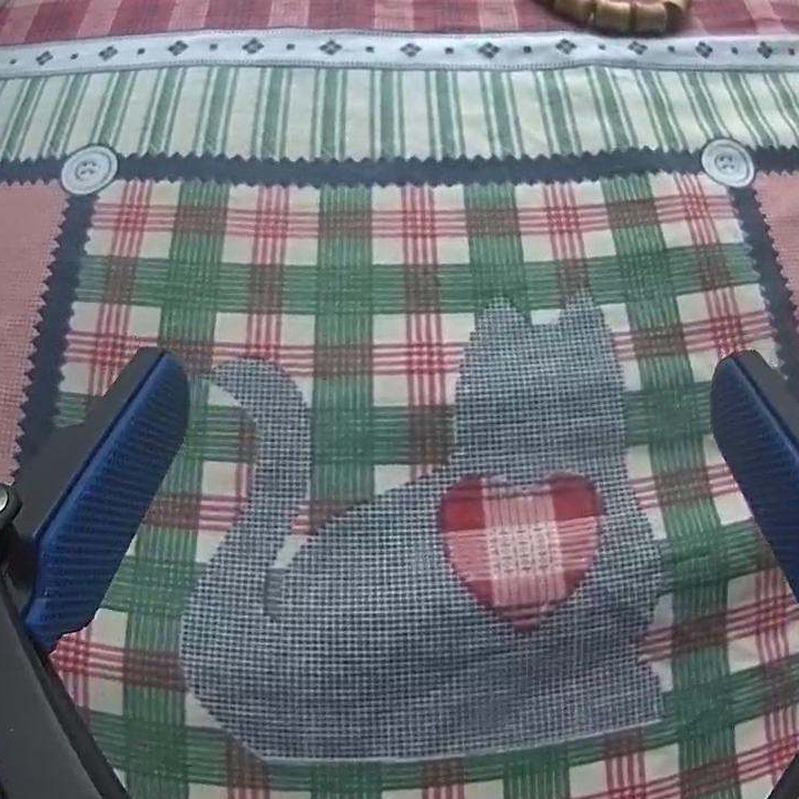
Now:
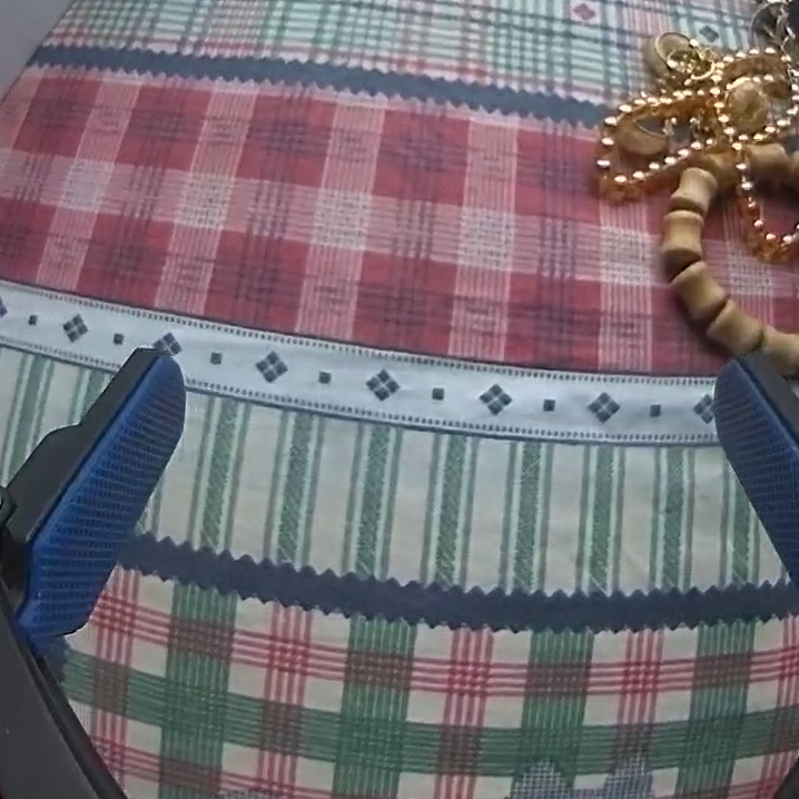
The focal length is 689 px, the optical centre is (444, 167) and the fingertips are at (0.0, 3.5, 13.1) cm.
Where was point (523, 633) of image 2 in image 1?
[456, 187]
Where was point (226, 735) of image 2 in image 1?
[219, 305]
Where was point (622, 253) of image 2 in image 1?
out of view
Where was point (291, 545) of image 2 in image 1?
[271, 145]
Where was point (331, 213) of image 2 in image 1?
out of view
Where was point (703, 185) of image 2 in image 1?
out of view
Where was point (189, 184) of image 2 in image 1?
out of view
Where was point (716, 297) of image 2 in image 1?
out of view
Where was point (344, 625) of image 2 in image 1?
[314, 194]
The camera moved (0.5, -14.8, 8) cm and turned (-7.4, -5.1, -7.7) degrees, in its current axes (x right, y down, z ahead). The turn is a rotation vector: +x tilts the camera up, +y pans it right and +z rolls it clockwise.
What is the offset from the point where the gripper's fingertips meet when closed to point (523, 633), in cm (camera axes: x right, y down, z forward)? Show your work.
Same point in image 1: (456, 187)
Lens distortion: too large to triangulate
Depth by eye ≈ 15.5 cm
Right of the camera ≈ 2.1 cm
Down from the camera ≈ 12.7 cm
Offset = (right, down, depth) − fingertips = (2.1, 12.7, 15.5) − (0.0, 3.5, 13.1) = (2.1, 9.2, 2.4) cm
Would closing now pinch that exact spot? no
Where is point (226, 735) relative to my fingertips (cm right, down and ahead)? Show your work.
Same point in image 1: (219, 305)
Lens distortion: too large to triangulate
Depth by eye ≈ 13.3 cm
Right of the camera ≈ -6.0 cm
Down from the camera ≈ 15.5 cm
Offset = (right, down, depth) − fingertips = (-6.0, 15.5, 13.3) − (0.0, 3.5, 13.1) = (-6.0, 12.0, 0.2) cm
Would closing now pinch that exact spot? no
